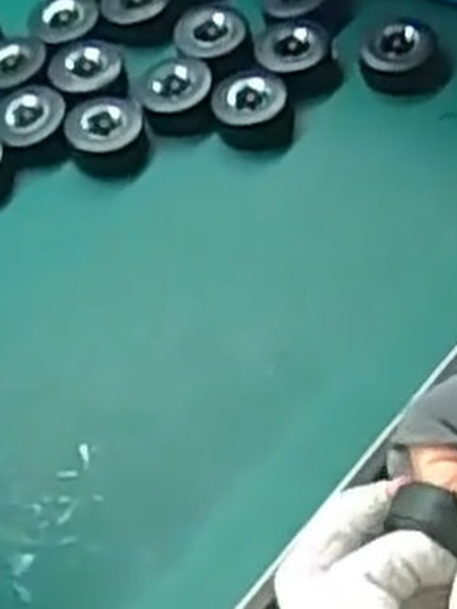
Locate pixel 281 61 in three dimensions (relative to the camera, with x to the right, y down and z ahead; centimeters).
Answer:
(2.6, -11.6, 58.4)

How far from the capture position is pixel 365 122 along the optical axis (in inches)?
22.58

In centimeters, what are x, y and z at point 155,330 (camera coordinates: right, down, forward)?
(-3.2, 1.2, 52.9)

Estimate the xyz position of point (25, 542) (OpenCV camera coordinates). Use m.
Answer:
(-0.081, 0.095, 0.473)

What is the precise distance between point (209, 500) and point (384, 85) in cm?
22.7

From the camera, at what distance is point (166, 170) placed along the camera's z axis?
57.1 cm

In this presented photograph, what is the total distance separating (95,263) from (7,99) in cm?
10.6

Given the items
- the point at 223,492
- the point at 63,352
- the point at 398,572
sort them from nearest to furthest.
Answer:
the point at 398,572
the point at 223,492
the point at 63,352

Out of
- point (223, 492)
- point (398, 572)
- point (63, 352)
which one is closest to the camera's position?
point (398, 572)

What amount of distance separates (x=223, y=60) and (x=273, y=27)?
3.0cm

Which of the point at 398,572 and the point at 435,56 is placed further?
the point at 435,56

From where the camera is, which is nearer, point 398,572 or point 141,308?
point 398,572

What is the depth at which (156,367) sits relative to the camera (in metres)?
0.517

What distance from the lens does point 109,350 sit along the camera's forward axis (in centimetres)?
52.7

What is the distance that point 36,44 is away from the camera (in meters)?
0.610

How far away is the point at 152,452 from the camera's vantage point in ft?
1.618

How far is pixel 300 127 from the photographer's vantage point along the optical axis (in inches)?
22.67

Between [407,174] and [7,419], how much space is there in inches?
8.48

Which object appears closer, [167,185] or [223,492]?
[223,492]

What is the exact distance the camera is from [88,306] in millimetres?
542

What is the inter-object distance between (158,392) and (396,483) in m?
0.140

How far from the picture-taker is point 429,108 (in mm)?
575

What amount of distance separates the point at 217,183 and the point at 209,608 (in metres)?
0.213
